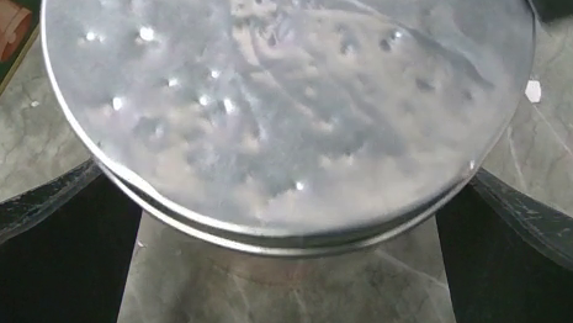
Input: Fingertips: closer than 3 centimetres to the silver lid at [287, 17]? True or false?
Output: false
